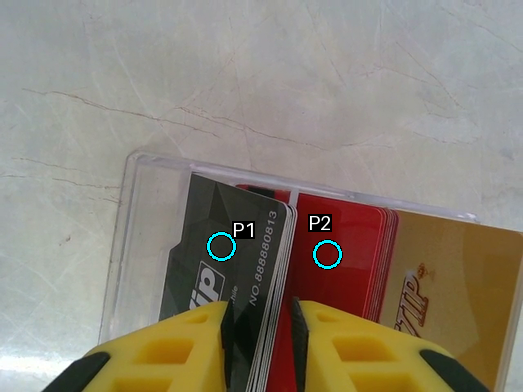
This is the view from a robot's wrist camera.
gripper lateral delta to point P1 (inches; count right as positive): -0.5
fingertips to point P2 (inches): 1.1
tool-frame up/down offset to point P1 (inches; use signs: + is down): -0.6
